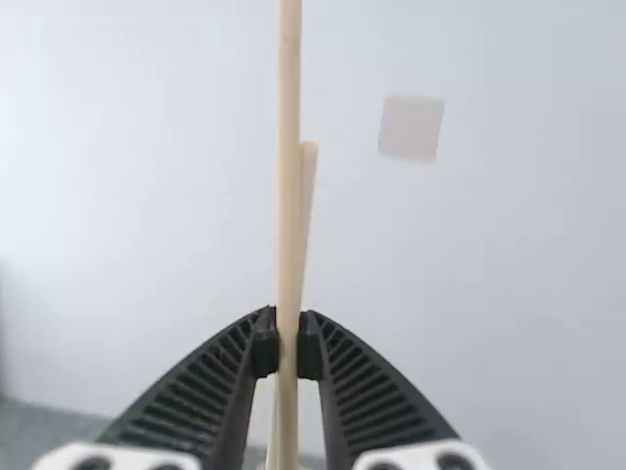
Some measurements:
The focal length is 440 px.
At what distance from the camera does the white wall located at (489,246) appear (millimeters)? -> 440mm.
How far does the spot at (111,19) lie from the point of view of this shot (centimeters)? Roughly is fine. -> I'd say 46cm.
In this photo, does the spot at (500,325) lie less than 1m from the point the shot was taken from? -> Yes
